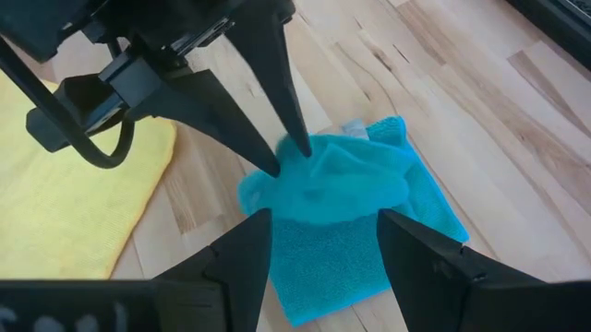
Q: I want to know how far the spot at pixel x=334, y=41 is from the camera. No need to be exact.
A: roughly 33 cm
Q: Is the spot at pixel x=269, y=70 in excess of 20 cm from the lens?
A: nope
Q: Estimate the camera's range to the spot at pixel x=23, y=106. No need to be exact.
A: roughly 36 cm
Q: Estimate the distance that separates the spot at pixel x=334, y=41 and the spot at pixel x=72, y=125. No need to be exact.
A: roughly 27 cm
